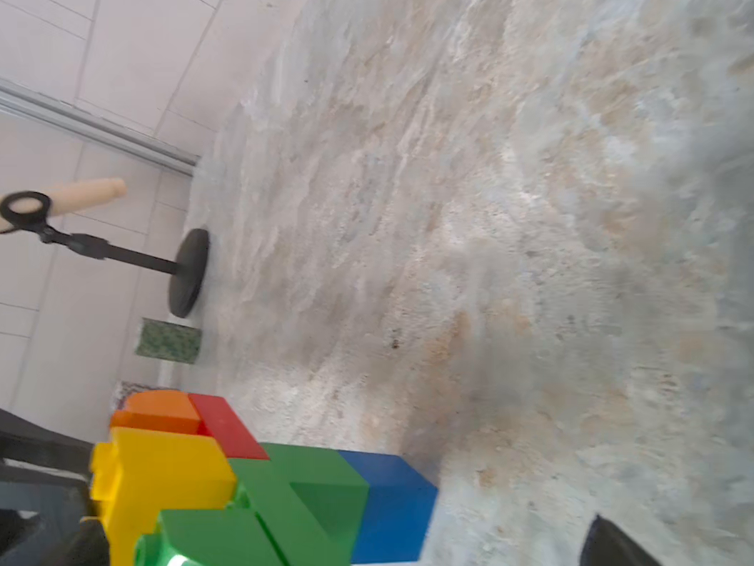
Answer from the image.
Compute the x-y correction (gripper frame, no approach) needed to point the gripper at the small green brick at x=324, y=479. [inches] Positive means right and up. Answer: -0.3, -2.7
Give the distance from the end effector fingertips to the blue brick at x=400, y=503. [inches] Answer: 4.9
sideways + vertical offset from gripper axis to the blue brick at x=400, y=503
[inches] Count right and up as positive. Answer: 1.0, -3.6
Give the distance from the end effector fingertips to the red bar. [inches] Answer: 4.7
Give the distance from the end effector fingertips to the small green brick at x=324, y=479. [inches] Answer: 4.0
